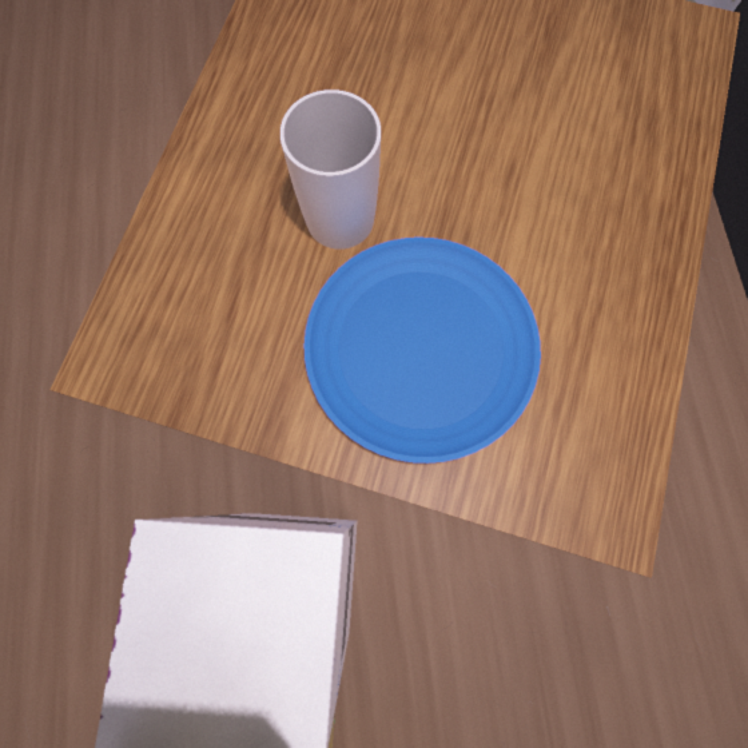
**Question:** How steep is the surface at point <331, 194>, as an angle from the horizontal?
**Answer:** 89 deg

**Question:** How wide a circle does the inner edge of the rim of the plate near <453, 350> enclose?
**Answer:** 12.5 centimetres

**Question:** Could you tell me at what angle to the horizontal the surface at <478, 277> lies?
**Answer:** 23 deg

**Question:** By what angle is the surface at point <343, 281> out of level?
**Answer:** 25 deg

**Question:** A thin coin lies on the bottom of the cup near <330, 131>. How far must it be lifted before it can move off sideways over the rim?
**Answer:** 6.8 centimetres

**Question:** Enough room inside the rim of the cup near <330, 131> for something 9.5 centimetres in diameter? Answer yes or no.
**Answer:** no

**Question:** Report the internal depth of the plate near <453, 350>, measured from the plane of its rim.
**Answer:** 0.7 centimetres

